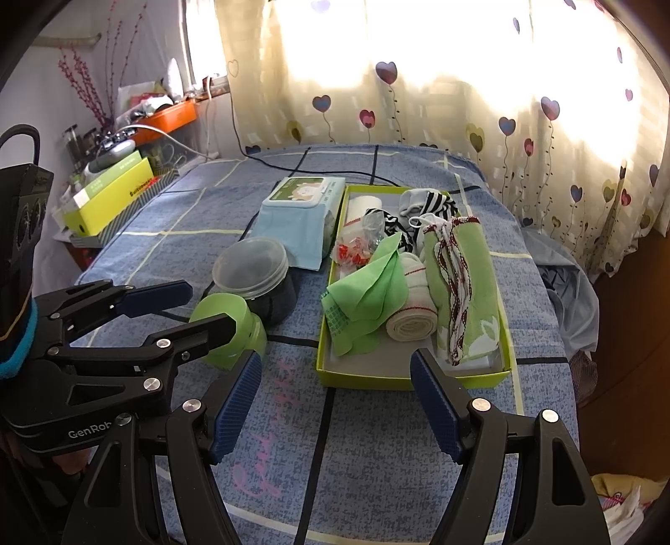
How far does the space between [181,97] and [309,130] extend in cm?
46.7

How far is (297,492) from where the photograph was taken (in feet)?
0.452

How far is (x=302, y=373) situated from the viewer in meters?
0.207

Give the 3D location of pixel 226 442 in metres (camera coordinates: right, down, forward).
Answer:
(-0.035, 0.051, 0.067)

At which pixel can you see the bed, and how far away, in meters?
(377, 461), 0.151 meters

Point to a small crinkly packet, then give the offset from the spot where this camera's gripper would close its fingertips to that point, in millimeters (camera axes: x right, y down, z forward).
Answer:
[352,252], offset (16, -68, 120)

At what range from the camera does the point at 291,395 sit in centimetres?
19.4

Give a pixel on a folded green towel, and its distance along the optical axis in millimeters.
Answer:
(465, 273), 171 millimeters

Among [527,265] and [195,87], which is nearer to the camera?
[527,265]

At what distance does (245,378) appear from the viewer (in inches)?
3.73

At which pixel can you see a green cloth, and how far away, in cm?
(369, 289), 20.1 cm

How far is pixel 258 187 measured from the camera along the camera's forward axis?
437 mm

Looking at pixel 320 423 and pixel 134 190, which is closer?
pixel 320 423

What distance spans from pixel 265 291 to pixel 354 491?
0.170m

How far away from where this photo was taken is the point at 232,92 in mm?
493

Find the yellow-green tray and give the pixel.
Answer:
[413, 377]

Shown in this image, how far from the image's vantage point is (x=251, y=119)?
561 mm

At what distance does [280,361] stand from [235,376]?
5.17 inches

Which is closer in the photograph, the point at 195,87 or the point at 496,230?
the point at 496,230

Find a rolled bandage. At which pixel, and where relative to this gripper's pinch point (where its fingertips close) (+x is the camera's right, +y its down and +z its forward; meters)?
(413, 323), offset (0.061, -0.006, 0.066)

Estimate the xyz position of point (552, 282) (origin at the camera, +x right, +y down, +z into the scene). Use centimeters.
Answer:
(59.3, -0.6, 51.2)

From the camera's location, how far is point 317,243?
0.255 meters

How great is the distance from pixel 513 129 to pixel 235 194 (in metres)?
0.626
